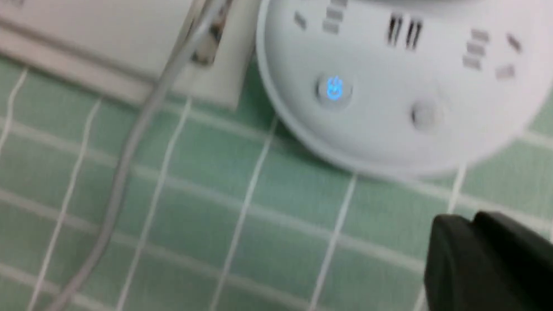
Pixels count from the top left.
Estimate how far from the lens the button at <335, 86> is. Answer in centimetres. 23 centimeters.
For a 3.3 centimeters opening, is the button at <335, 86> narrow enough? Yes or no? Yes.
